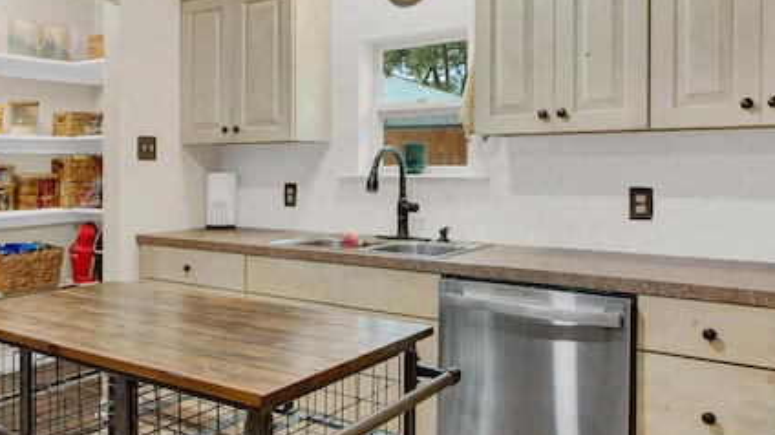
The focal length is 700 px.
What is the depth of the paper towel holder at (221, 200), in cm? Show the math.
Edge pixels: (221, 171), (221, 228)
True size ≈ 32.0 cm
Size in pixels = 228 - 171 = 57 px
Distance = focal length × true size / size in pixels = 700 × 32.0 / 57 = 393.0 cm
